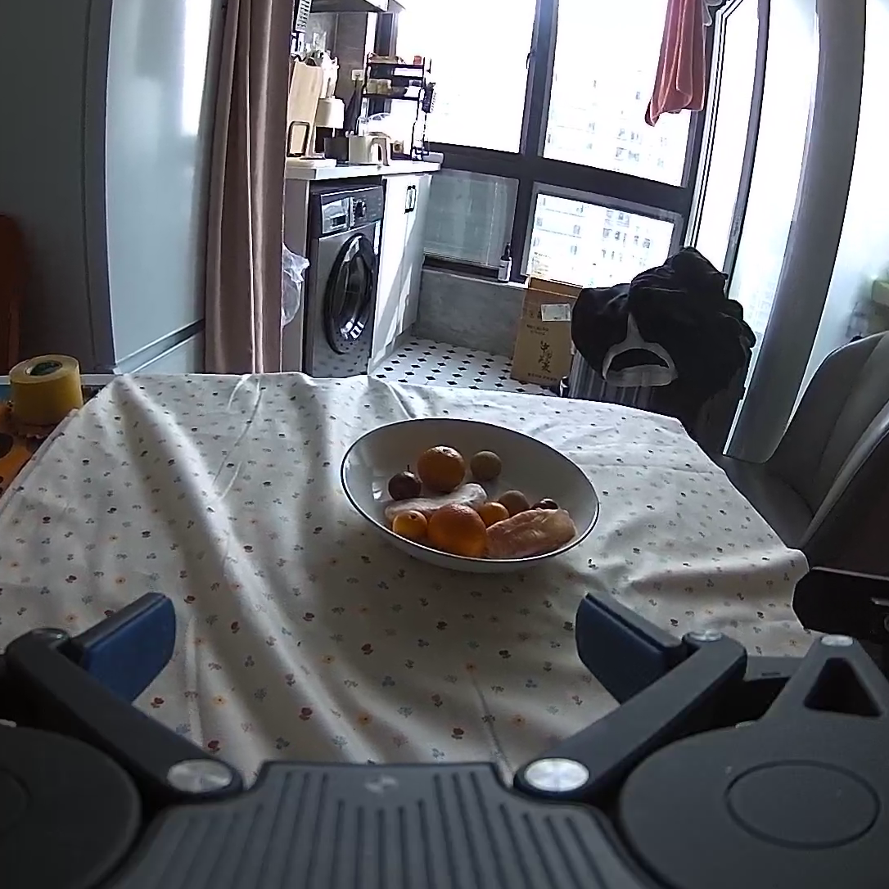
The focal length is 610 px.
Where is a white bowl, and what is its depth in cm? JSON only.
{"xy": [538, 470], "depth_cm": 52.2}
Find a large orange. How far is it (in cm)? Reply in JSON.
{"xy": [456, 529], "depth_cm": 41.3}
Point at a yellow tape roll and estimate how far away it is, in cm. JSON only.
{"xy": [47, 385], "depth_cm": 55.2}
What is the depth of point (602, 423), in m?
0.675
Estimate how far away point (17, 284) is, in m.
0.964
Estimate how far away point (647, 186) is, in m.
2.456
